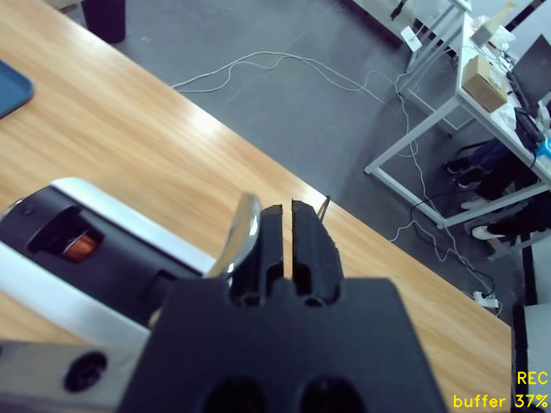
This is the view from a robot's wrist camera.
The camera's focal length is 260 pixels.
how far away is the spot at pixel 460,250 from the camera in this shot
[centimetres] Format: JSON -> {"answer_cm": 193}
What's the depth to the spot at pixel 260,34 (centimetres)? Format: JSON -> {"answer_cm": 200}
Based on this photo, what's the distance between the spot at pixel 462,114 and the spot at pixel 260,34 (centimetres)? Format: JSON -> {"answer_cm": 223}
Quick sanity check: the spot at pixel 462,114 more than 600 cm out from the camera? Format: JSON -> {"answer": false}
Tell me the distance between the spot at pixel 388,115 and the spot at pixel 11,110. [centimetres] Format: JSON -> {"answer_cm": 249}
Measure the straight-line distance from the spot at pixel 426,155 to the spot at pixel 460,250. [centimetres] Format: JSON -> {"answer_cm": 88}
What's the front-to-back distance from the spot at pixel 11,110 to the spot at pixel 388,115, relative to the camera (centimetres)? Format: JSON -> {"answer_cm": 193}
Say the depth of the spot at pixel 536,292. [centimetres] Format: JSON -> {"answer_cm": 202}
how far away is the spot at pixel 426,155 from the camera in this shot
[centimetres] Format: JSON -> {"answer_cm": 228}
